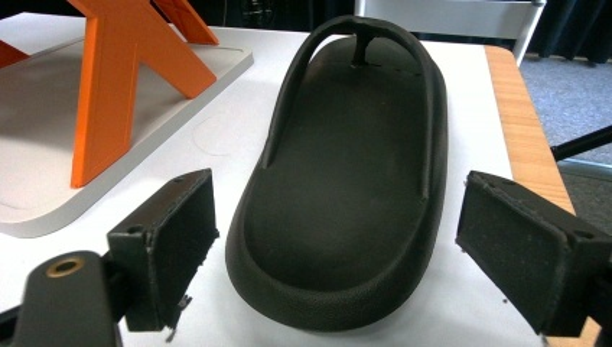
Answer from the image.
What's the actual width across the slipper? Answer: approx. 0.092 m
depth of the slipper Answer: approx. 0.141 m
